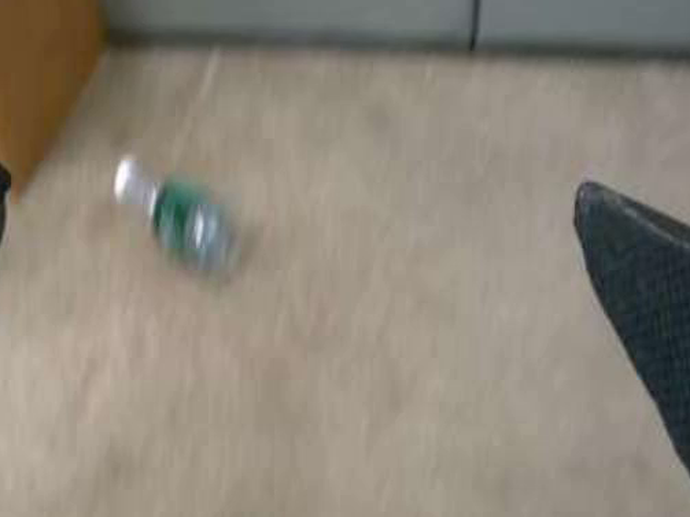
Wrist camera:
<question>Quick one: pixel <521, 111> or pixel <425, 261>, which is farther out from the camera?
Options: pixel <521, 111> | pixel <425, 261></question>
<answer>pixel <521, 111></answer>
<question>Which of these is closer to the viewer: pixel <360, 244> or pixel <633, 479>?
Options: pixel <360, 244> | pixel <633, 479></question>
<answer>pixel <633, 479></answer>
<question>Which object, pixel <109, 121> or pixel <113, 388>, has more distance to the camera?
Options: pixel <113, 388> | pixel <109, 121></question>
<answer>pixel <109, 121></answer>
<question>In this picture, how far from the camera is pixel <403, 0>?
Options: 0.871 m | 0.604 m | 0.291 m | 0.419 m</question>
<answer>0.871 m</answer>
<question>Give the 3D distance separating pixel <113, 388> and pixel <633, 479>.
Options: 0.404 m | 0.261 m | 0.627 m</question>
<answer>0.404 m</answer>
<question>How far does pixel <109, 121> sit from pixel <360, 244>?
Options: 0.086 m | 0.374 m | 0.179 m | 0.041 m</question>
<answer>0.374 m</answer>
